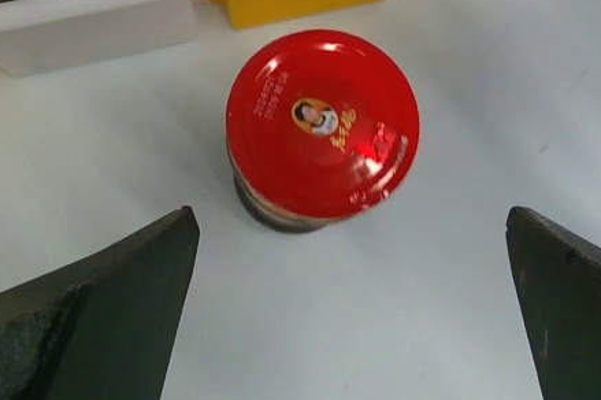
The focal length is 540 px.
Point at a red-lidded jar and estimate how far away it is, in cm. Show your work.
Position in the image: (322, 110)
Opposite edges: (229, 148), (416, 107)
Size in the image = sqrt((416 - 229)^2 + (148 - 107)^2) = 191 px
Physical size: about 6.5 cm
Distance from the camera = focal length * physical size / size in the image = 540 * 6.5 / 191 = 18.4 cm
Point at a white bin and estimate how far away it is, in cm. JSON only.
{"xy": [75, 25], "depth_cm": 25.1}
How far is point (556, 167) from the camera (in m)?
0.34
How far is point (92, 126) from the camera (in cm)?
29.2
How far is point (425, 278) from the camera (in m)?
0.31
